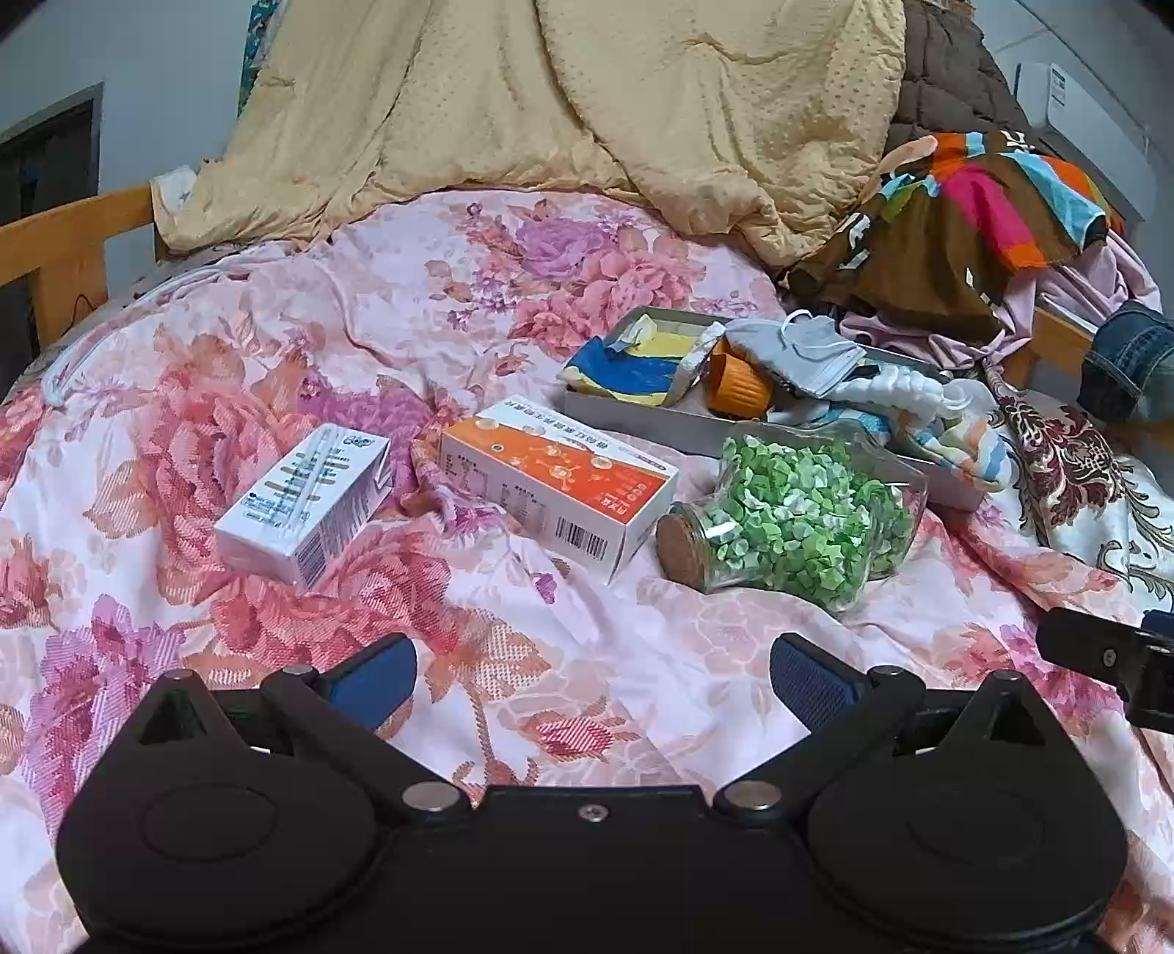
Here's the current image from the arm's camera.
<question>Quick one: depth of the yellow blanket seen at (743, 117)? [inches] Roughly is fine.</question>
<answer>I'd say 31 inches.</answer>
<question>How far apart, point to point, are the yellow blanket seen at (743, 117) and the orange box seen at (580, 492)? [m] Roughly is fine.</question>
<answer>Just about 0.90 metres.</answer>
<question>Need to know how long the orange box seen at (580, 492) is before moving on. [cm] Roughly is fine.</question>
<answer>Around 13 centimetres, longest side.</answer>
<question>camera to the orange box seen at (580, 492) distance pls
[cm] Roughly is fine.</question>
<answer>Close to 30 centimetres.</answer>
